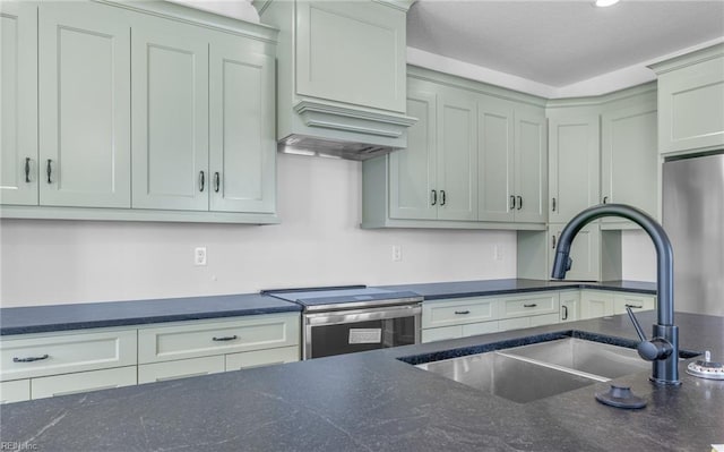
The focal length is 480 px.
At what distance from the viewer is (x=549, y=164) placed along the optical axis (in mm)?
4008

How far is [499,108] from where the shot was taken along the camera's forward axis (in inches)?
147

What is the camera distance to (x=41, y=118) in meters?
2.12

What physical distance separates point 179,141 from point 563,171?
3042 mm

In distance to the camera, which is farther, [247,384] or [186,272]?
[186,272]

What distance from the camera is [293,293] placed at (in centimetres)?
288

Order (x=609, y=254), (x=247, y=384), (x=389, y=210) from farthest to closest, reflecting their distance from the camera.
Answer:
(x=609, y=254)
(x=389, y=210)
(x=247, y=384)

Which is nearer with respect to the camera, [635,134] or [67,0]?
[67,0]

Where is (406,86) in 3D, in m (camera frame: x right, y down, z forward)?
(0.30, -0.94, 3.20)

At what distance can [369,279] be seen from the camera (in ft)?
11.3

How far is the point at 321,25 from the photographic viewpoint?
263 cm

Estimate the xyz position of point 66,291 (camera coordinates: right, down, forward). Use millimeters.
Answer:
(-1507, 334, 2422)

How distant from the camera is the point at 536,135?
394 cm

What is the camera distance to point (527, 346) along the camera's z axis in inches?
57.2

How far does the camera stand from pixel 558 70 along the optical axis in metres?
4.11

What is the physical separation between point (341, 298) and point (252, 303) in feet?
1.54

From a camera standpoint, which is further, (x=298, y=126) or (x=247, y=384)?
(x=298, y=126)

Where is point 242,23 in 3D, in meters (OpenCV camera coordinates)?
(-0.65, -1.10, 2.59)

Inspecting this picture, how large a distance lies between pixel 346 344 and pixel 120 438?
1841 mm

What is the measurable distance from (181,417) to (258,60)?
2233 mm

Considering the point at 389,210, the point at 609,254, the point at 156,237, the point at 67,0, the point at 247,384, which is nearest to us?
the point at 247,384

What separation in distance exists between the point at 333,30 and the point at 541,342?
79.2 inches

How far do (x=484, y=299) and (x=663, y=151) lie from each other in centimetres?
160
